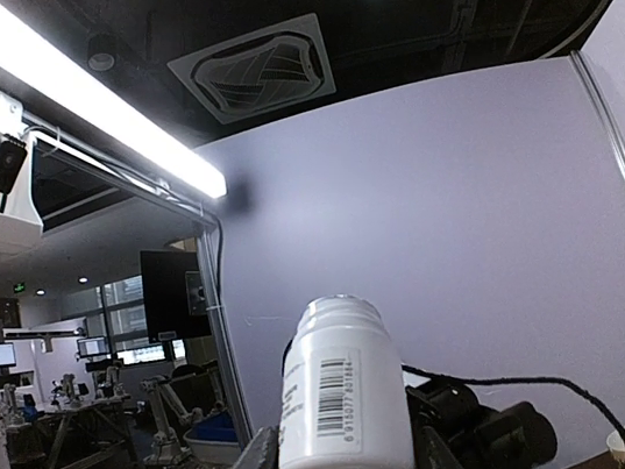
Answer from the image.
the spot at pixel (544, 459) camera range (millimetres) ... 290
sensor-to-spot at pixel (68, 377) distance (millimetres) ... 3089
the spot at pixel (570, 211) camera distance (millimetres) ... 749
